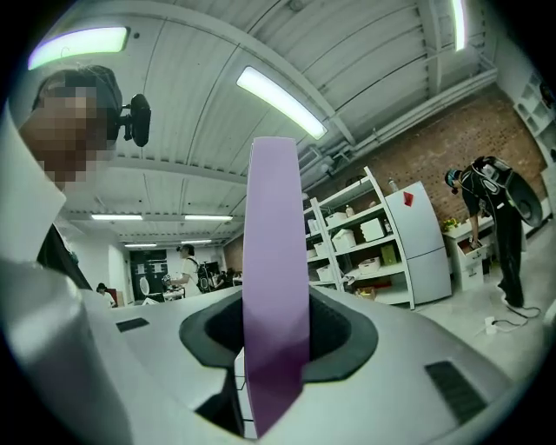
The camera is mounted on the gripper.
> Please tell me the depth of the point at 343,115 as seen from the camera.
5.5 ft
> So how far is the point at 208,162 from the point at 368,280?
11.8 ft
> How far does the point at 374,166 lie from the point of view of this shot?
6.7 ft
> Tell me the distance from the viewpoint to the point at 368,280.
6.7 ft
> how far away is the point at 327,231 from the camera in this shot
7.0 ft
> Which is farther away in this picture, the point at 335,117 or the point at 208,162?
the point at 208,162
